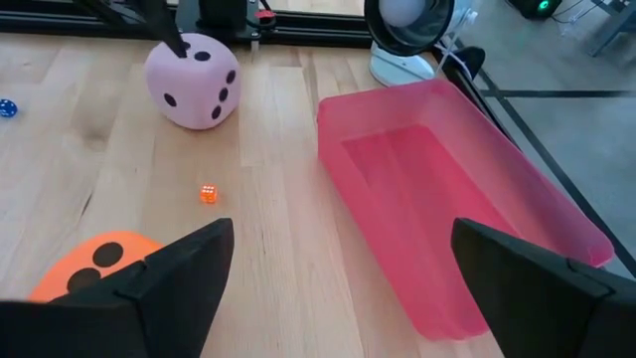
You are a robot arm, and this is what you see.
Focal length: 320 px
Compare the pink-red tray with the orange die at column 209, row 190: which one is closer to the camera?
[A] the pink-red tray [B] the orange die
B
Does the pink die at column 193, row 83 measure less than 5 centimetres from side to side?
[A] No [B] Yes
A
